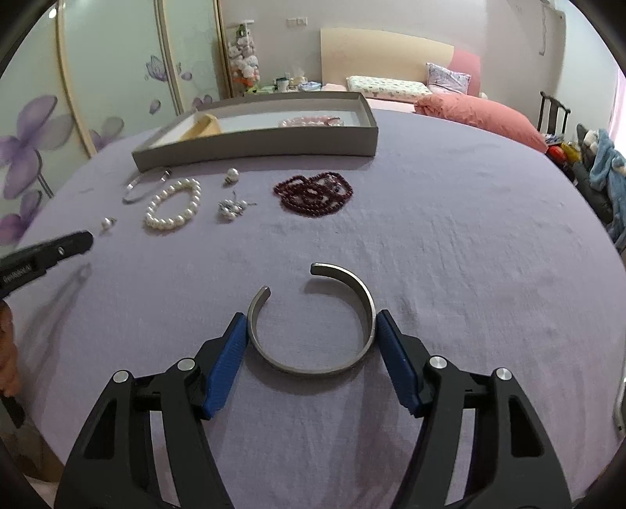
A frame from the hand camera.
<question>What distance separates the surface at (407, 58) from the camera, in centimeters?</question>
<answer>144.2 cm.</answer>
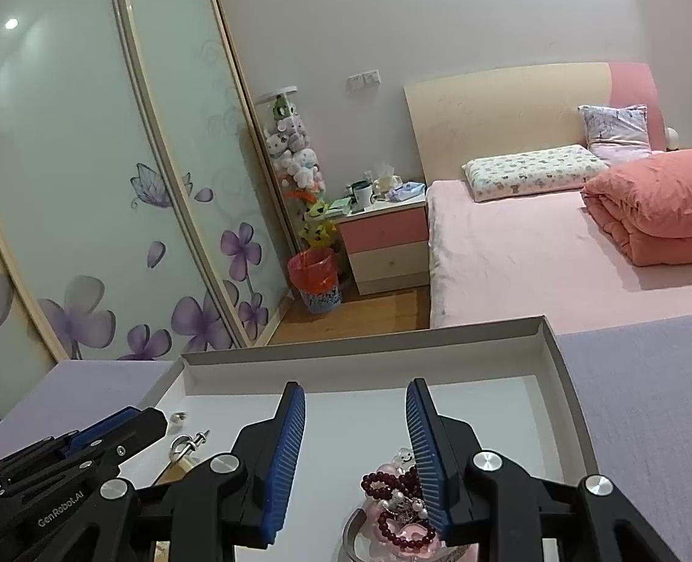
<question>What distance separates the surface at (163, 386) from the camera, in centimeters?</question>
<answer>31.1 cm.</answer>
